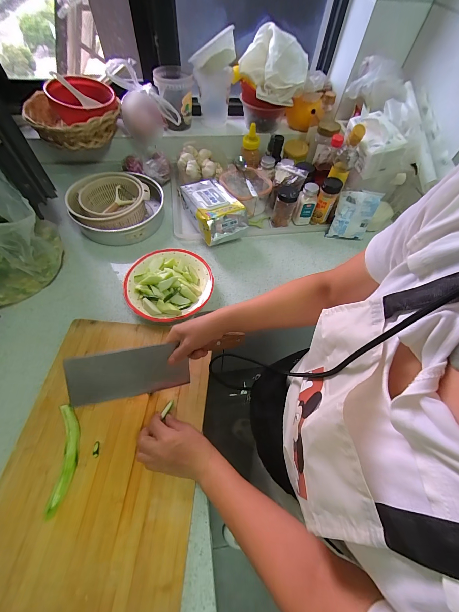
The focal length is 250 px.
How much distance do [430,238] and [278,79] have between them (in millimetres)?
779

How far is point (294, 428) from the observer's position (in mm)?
303

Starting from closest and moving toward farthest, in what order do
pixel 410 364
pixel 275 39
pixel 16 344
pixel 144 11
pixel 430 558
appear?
pixel 430 558
pixel 410 364
pixel 16 344
pixel 144 11
pixel 275 39

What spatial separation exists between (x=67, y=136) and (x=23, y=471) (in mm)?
789

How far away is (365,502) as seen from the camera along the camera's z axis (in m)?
0.173

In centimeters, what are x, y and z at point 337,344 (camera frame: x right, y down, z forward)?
(11.9, 4.3, 27.2)

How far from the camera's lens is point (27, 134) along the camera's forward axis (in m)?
0.766

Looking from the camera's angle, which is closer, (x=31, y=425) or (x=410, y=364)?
(x=410, y=364)

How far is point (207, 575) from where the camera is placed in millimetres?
370

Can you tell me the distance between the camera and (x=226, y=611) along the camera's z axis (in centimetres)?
89.6

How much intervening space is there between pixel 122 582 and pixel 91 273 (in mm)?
589

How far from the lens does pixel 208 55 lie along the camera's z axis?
26.35 inches

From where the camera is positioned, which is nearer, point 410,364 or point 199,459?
point 410,364

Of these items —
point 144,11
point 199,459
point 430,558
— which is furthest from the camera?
point 144,11

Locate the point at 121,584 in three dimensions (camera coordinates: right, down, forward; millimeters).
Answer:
(-152, 391, 345)

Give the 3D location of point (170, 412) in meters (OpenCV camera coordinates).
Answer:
(-0.109, 0.198, 0.457)

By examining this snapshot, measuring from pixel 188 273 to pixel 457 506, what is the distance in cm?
56.1

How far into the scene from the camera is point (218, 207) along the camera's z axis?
646 millimetres

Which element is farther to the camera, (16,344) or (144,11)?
(144,11)

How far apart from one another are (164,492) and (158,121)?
0.946 metres

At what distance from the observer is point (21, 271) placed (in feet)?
1.833

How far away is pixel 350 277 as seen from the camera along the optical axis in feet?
1.112

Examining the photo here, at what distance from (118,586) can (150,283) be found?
19.47 inches
